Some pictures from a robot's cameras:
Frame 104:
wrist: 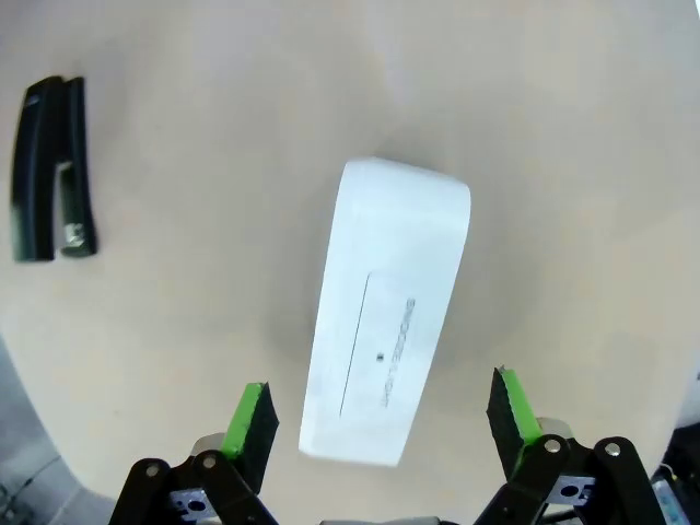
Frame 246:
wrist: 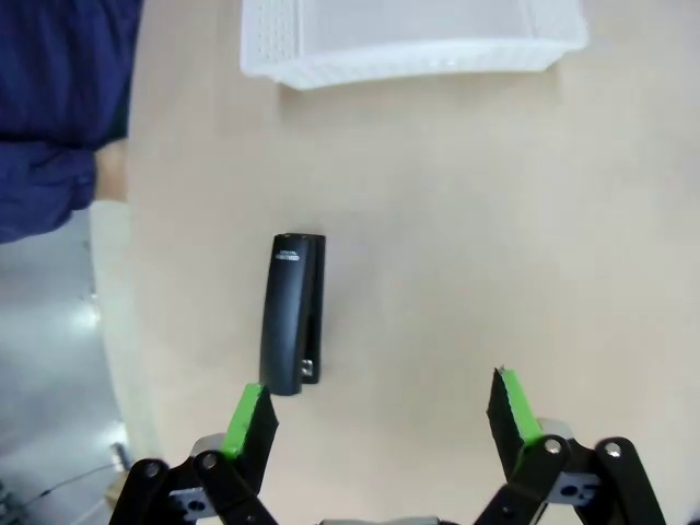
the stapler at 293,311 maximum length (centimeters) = 11.3
